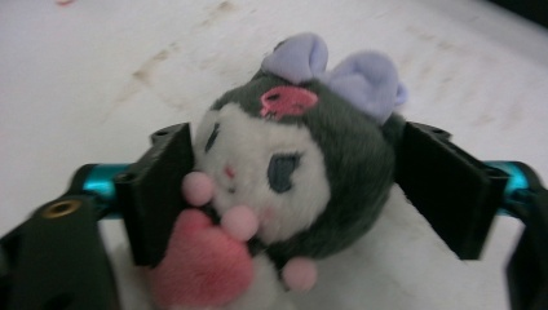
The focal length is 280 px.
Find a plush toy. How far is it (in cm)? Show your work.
Pixel: (284, 155)
Edge pixels: (195, 156), (377, 215)
Span in pixels = √((377 - 195)² + (215 - 156)²) = 191 px
Actual span ≈ 5.8 cm
Distance from the camera = focal length × actual span / span in pixels = 280 × 5.8 / 191 = 8.5 cm
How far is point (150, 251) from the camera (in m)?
0.071
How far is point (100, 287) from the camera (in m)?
0.046
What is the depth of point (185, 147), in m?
0.094
